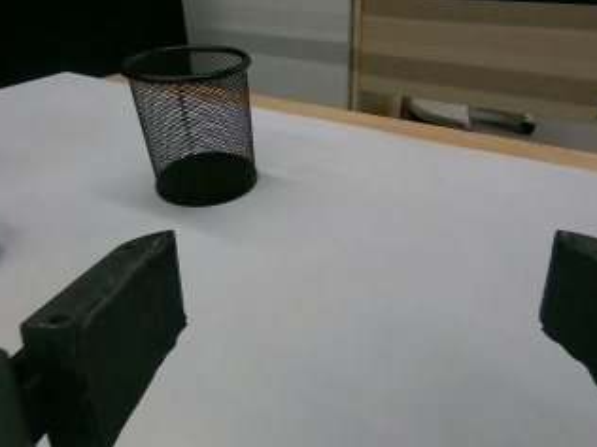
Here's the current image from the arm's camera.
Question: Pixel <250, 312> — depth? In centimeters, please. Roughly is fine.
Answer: 22cm

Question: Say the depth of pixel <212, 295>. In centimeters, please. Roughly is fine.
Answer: 24cm

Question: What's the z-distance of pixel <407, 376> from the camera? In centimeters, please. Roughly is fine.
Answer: 19cm

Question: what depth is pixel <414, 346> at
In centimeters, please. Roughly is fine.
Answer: 20cm

